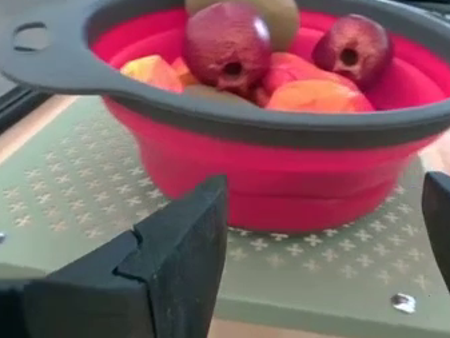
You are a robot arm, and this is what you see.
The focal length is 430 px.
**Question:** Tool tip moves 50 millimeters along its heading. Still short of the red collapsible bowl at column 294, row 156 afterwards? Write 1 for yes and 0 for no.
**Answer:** 0

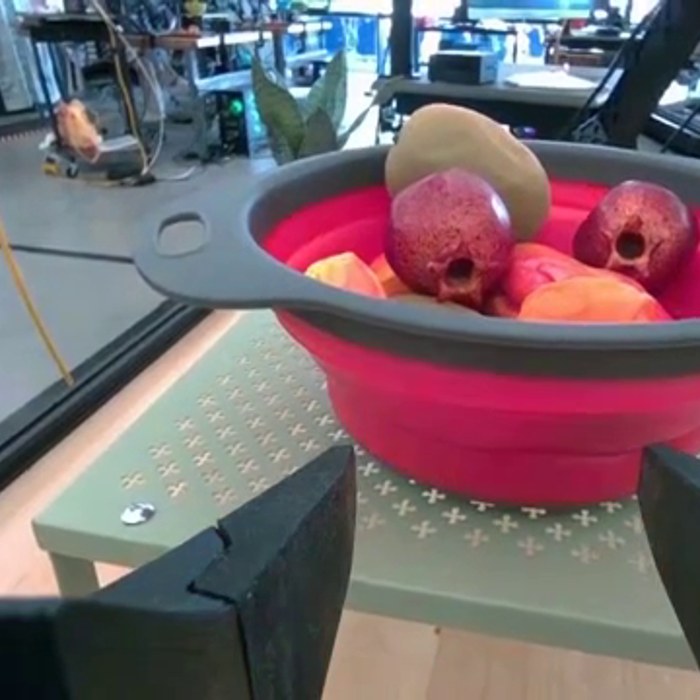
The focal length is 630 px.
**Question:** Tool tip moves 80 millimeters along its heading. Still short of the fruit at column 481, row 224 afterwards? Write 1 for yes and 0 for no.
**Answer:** 1

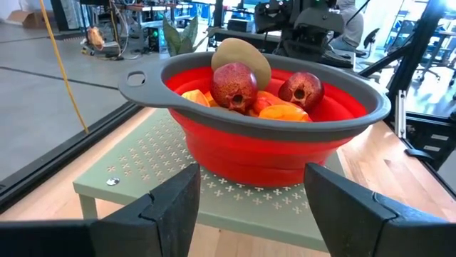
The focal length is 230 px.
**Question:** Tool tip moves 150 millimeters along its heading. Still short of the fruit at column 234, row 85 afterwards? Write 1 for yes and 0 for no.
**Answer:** 0

